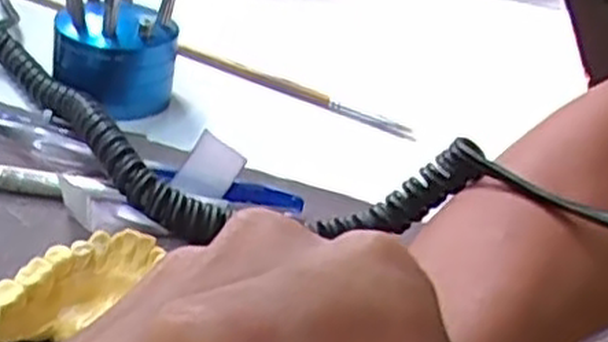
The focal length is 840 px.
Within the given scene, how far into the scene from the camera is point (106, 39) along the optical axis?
36.4 cm

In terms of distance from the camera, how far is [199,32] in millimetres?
650

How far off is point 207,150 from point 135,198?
0.114ft

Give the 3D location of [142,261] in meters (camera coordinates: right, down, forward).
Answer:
(-0.049, 0.028, 0.253)

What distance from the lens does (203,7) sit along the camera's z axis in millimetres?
614

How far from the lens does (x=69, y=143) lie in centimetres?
33.2

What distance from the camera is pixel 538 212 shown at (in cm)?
26.5

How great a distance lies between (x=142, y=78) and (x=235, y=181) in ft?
0.264

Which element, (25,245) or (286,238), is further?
(25,245)

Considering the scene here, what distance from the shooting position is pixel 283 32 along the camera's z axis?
638 mm

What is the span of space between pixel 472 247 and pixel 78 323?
120mm

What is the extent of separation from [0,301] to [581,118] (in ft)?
0.707

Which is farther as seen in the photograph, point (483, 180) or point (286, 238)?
point (483, 180)

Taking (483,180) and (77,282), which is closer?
(77,282)

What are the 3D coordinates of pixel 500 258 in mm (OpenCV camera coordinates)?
(57, 25, 258)

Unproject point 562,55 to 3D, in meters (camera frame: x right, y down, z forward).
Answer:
(0.211, -0.096, 0.728)

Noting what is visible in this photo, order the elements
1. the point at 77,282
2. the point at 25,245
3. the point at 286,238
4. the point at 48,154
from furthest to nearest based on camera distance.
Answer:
the point at 48,154, the point at 25,245, the point at 77,282, the point at 286,238

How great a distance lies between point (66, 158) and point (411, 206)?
0.447 ft

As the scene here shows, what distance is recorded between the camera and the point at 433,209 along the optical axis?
0.307 metres

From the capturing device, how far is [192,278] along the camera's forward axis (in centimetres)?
13.6

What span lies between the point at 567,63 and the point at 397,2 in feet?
0.597

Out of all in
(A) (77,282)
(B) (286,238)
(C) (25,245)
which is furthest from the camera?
(C) (25,245)

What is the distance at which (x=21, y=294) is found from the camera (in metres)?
0.234
